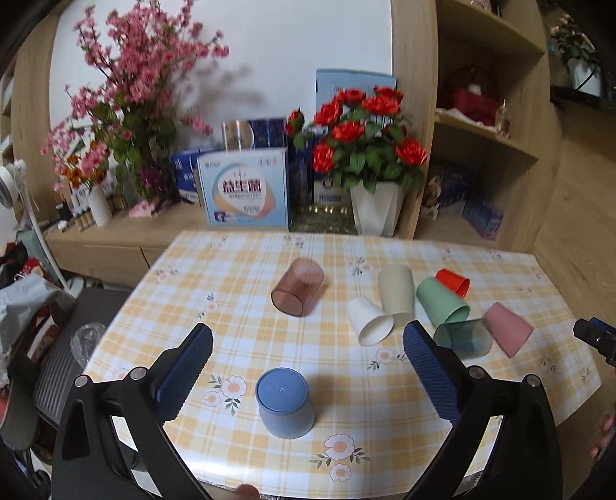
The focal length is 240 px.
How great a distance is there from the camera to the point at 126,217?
88.1 centimetres

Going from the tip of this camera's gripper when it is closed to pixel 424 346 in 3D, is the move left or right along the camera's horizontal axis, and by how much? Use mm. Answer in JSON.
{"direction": "right", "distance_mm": 51}

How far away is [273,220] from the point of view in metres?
0.743

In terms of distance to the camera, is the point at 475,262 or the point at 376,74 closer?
the point at 475,262

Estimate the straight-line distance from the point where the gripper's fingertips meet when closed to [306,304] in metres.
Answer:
0.281

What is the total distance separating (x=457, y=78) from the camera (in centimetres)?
53.7

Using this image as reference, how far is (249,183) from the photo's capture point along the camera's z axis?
0.675 metres

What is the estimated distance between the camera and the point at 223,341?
1.215 feet

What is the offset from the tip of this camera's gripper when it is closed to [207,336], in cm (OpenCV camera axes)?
(-4.8, 0.4, -2.8)

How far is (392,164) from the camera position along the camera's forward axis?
488mm

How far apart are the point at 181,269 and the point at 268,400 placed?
0.440 m

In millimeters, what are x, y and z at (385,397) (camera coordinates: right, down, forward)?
(116, 209, 288)

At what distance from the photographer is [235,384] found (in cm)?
30.7

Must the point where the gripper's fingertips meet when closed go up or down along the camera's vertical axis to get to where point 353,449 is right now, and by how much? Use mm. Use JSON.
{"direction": "down", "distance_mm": 219}

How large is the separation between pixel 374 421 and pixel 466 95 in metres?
0.929

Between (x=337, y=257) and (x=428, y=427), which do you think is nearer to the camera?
(x=428, y=427)

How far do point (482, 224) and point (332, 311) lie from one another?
708 mm

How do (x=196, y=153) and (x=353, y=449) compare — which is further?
(x=196, y=153)

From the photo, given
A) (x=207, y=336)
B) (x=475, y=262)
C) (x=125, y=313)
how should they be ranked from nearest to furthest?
(x=207, y=336) < (x=125, y=313) < (x=475, y=262)

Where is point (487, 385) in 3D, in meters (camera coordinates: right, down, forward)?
(0.064, 0.046, 0.056)

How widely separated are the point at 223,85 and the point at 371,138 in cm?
68.7

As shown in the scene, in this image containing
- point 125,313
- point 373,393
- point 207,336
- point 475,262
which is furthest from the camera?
point 475,262

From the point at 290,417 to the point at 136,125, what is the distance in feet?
3.347

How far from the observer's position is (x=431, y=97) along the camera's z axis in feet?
1.319

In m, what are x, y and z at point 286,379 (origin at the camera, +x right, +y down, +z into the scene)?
(-0.021, 0.128, 0.220)

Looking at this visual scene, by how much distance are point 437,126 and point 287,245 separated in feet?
2.431

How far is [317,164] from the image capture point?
541 millimetres
